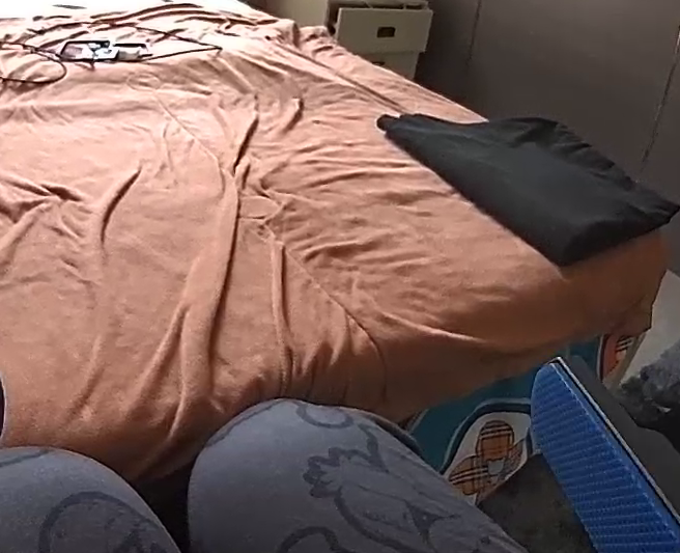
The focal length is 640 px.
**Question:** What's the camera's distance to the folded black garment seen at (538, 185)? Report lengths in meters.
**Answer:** 0.737 meters.

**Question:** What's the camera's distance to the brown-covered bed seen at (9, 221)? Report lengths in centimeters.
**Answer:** 55.0 centimeters.

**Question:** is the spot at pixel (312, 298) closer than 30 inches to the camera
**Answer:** Yes.

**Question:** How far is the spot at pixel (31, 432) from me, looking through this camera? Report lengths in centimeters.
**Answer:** 36.4 centimeters.

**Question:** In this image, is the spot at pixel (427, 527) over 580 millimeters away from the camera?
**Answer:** No.

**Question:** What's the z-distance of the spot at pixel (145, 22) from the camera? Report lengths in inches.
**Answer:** 44.5 inches.

